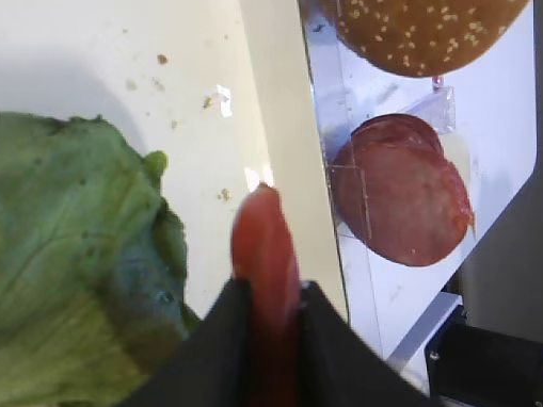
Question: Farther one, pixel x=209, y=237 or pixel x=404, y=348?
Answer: Pixel x=404, y=348, I'd say.

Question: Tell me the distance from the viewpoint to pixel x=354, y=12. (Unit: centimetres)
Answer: Estimated at 21.8cm.

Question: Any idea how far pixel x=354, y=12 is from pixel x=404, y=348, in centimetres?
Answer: That's roughly 32.7cm.

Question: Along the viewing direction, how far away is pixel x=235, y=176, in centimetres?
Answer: It's 22.5cm away.

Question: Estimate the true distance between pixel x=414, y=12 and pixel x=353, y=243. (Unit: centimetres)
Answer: The distance is about 11.2cm.

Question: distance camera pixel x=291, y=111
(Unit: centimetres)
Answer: Depth: 22.9cm.

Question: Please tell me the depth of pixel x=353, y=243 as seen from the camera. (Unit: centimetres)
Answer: The depth is 26.2cm.

